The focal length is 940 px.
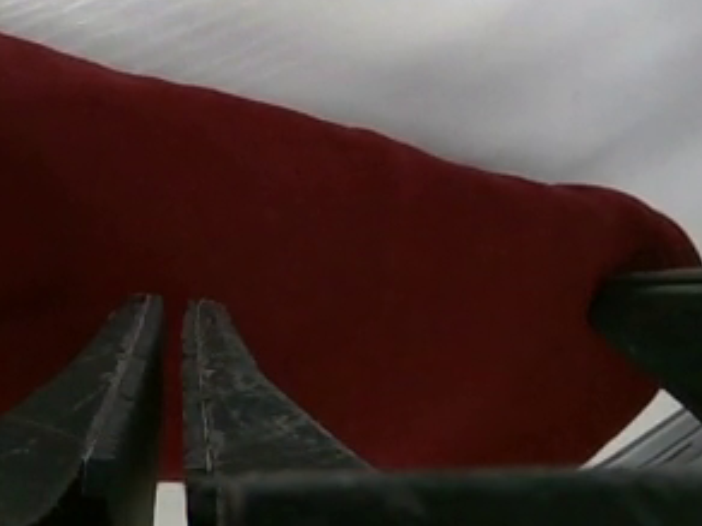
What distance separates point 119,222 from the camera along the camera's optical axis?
0.190 meters

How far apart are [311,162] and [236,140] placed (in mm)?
19

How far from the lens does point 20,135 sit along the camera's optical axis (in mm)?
175

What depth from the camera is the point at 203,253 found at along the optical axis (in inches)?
7.87

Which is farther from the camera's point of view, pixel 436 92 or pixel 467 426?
pixel 436 92

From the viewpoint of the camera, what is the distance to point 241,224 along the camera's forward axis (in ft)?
0.669

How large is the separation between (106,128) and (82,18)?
0.128 ft

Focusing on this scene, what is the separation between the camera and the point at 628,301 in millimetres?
234

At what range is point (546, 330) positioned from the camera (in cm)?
24.4

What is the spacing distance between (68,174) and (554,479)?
0.531 feet

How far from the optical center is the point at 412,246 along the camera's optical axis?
0.740 feet

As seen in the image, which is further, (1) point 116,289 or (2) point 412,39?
(2) point 412,39

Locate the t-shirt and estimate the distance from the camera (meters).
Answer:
(34, 200), 0.180 meters

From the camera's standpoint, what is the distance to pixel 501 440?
25.1 cm

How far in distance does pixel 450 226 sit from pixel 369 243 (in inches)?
0.86

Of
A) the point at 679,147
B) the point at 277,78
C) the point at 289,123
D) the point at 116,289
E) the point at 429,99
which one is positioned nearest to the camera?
the point at 116,289

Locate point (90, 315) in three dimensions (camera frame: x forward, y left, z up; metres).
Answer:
(0.190, 0.054, -0.011)

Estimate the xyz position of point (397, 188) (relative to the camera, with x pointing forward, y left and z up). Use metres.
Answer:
(0.224, -0.010, 0.018)
